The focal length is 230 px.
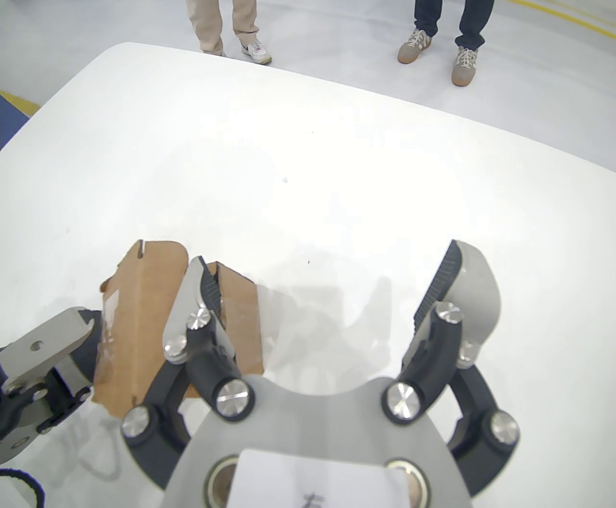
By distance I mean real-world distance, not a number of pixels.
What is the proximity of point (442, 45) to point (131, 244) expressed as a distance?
1.897 meters

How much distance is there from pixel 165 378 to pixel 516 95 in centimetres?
173.8

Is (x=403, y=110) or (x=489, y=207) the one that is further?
(x=403, y=110)

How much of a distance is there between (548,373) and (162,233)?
40.3 cm

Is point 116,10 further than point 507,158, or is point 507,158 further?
point 116,10

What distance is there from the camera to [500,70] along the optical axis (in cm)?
123.6

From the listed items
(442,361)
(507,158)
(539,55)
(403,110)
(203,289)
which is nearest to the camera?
(442,361)

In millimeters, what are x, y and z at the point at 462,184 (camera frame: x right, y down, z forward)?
(169, -61, 261)

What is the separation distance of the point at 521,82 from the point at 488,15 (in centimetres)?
41.8

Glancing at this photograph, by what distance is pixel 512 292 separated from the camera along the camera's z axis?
0.213 meters

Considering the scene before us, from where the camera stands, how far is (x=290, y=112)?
0.319 metres

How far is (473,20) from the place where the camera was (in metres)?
1.033

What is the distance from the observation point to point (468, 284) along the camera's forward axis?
0.076 meters

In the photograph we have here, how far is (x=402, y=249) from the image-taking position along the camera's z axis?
0.771 feet

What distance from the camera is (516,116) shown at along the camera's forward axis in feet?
3.587

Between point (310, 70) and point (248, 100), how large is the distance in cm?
124.6

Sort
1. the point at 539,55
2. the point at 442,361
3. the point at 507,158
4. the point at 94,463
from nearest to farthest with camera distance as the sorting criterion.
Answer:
the point at 442,361 → the point at 94,463 → the point at 507,158 → the point at 539,55

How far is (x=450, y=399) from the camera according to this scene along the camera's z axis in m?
0.184

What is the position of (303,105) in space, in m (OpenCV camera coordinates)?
(-0.015, -0.190, 0.324)

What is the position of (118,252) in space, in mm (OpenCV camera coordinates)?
(-224, 16, 249)

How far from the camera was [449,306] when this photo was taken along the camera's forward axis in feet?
0.245

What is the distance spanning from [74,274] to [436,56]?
1.843 meters

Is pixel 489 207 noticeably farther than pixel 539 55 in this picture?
No
